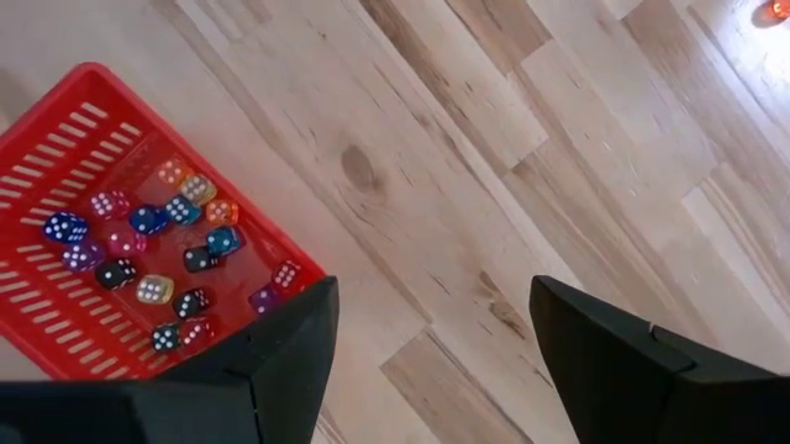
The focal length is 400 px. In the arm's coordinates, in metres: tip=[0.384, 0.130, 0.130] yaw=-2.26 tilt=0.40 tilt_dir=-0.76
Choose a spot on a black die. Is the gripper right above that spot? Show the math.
Black die: pixel (116, 271)
Spot straight below the gripper: (413, 260)
Gap right in the picture: about -0.164 m
Gap up in the picture: about -0.005 m
Picture right, in the arm's axes = (cos(yaw), sin(yaw)) = (cos(-2.26), sin(-2.26)) = (-0.636, -0.772)
Picture up, in the arm's axes = (-sin(yaw), cos(yaw)) = (0.772, -0.636)
Move = gap right * picture right + gap up * picture up = -0.164 * (-0.636, -0.772) + (-0.005) * (0.772, -0.636) = (0.100, 0.130) m
New position = tip + move = (0.384, 0.130) + (0.100, 0.130) = (0.484, 0.260) m
Length of the move = sqrt(0.100^2 + 0.130^2) = 0.164 m
Lined up (within 0.02 m)? 0.164 >= 0.02, so no
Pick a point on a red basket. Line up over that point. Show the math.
Red basket: pixel (89, 143)
Spot straight below the gripper: (413, 260)
Gap right in the picture: about -0.170 m
Gap up in the picture: about 0.062 m
Picture right, in the arm's axes = (cos(yaw), sin(yaw)) = (cos(-2.26), sin(-2.26)) = (-0.636, -0.772)
Picture up, in the arm's axes = (-sin(yaw), cos(yaw)) = (0.772, -0.636)
Move = gap right * picture right + gap up * picture up = -0.170 * (-0.636, -0.772) + 0.062 * (0.772, -0.636) = (0.156, 0.092) m
New position = tip + move = (0.384, 0.130) + (0.156, 0.092) = (0.540, 0.222) m
Length of the move = sqrt(0.156^2 + 0.092^2) = 0.181 m
Lined up to begin with (within 0.02 m)? 0.181 >= 0.02, so no
